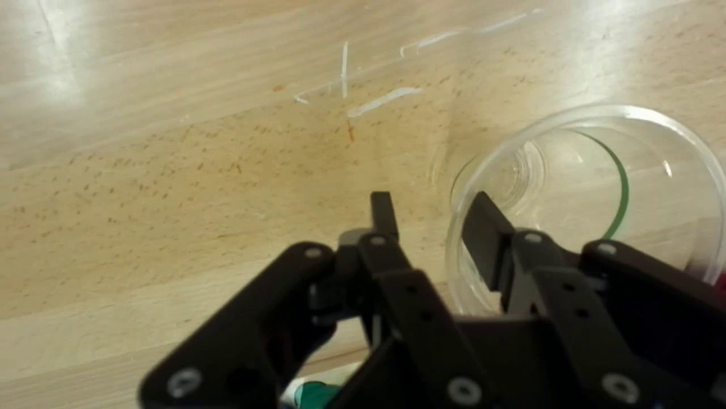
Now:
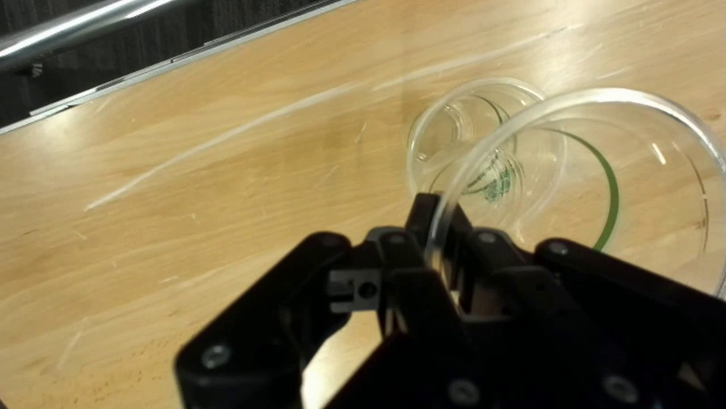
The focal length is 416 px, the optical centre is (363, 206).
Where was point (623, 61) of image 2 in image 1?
out of view
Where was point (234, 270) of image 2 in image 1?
[86, 50]
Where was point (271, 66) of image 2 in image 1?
out of view
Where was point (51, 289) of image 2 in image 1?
out of view
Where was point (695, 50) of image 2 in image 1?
out of view
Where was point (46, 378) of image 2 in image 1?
out of view
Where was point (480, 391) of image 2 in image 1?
on the gripper
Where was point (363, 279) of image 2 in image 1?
on the gripper
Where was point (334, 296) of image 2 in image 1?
on the gripper
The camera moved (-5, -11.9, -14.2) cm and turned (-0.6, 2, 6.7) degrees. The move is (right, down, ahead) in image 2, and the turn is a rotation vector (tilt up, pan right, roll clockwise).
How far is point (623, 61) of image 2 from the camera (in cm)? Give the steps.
Match in image 1: out of view, so can't triangulate
Depth ≈ 32.8 cm
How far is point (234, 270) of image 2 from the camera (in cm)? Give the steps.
Match in image 1: (86, 50)
Lens distortion: small
Without the rotation = (86, 50) rotated by (0.6, -2, -6.7) degrees = (46, 76)
Disparity in y = 76 − 270 = -194 px
Pixels from centre = 76 − 206 = -130 px
Depth = (focal length × move down − pixels from centre × move ahead) / disparity = (416 × (-11.9) − (-130) × (-14.2)) / (-194) = (-4950.4 − 1846) / (-194) = -6796.4 / (-194) = 35.0 cm
